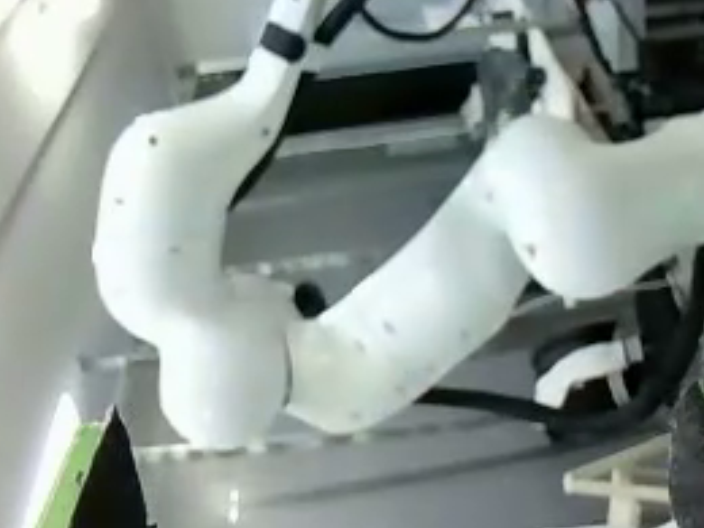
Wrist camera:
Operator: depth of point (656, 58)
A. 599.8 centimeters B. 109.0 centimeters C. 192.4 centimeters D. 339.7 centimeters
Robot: C. 192.4 centimeters
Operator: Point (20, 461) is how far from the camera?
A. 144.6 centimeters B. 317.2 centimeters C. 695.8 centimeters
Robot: B. 317.2 centimeters
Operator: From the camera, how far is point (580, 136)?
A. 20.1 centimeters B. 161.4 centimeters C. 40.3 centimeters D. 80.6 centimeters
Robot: D. 80.6 centimeters
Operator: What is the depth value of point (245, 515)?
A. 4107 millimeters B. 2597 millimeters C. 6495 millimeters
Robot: A. 4107 millimeters
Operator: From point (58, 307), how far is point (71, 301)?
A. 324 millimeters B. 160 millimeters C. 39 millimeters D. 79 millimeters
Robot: B. 160 millimeters
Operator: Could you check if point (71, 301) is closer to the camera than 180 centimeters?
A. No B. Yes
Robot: A. No
